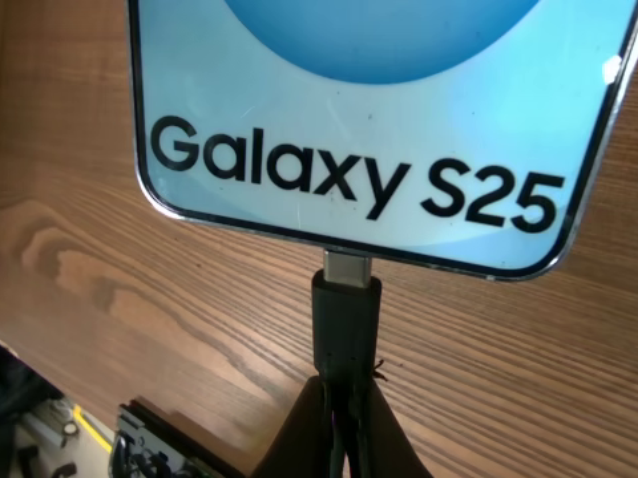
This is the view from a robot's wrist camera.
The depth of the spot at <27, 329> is 64.2cm.
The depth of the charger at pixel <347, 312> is 8.4cm.
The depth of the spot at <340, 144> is 6.3cm.
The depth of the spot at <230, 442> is 43.4cm.
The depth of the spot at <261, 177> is 6.8cm.
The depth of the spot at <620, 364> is 25.4cm.
